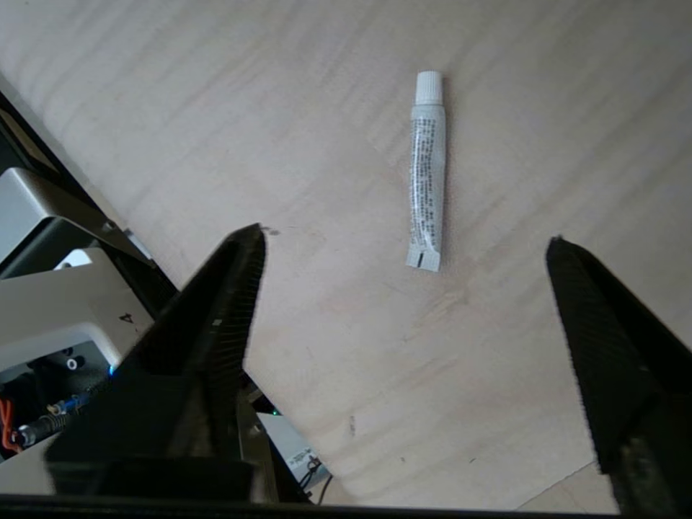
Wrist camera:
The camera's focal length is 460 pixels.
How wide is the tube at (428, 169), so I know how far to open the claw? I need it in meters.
From the image, the width of the tube at (428, 169) is estimated at 0.014 m.
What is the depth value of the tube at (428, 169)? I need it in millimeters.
The estimated depth of the tube at (428, 169) from the camera is 176 mm.
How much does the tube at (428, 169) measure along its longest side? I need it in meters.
In the real world, the longest dimension of the tube at (428, 169) is about 0.075 m.
